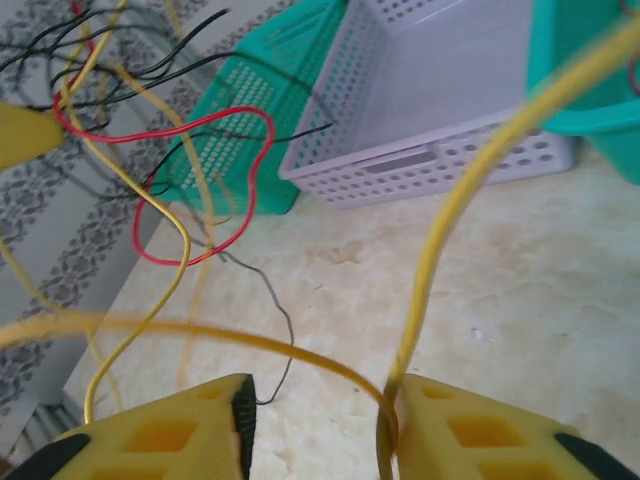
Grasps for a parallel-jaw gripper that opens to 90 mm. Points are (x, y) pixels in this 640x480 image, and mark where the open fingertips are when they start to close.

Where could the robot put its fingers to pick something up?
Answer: [[312, 427], [336, 321]]

